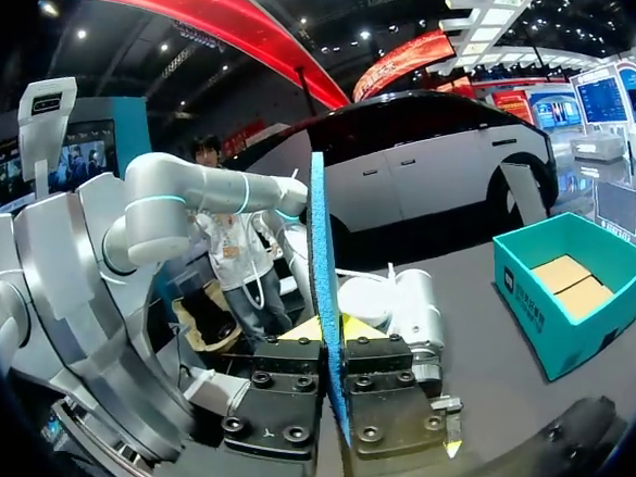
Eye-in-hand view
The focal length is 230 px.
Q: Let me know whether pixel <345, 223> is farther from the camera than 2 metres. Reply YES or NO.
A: YES
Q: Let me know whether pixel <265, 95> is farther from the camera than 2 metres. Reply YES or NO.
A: YES
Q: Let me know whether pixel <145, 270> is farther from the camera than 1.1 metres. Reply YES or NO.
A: NO
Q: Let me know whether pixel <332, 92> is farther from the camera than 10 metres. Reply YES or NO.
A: NO
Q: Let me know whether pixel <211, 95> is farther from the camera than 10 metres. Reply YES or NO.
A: NO
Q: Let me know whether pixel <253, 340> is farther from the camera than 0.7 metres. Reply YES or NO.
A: YES
